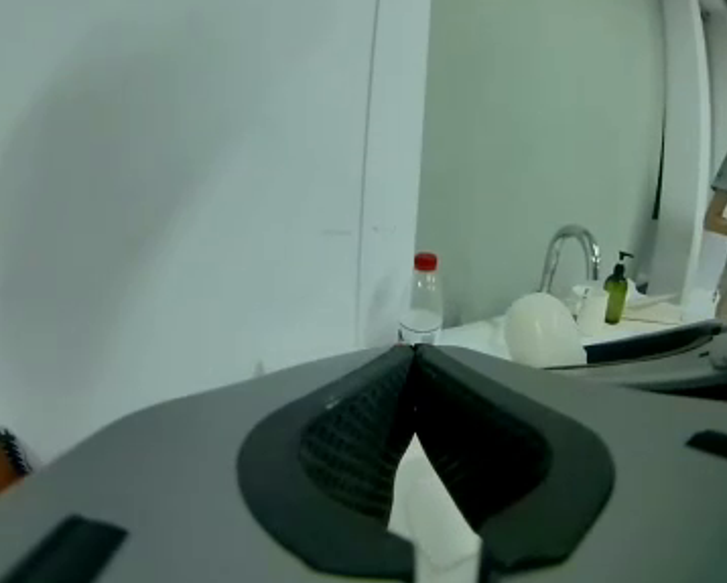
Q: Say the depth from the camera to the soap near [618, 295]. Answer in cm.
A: The camera is 68.3 centimeters from the soap near [618, 295].
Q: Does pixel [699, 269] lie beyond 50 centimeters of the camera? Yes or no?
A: Yes
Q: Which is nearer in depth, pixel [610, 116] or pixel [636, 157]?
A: Pixel [610, 116], I think.
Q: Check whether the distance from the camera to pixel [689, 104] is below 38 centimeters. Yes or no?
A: No
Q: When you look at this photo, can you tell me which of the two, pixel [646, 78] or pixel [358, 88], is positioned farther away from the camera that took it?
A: I'd go with pixel [646, 78].
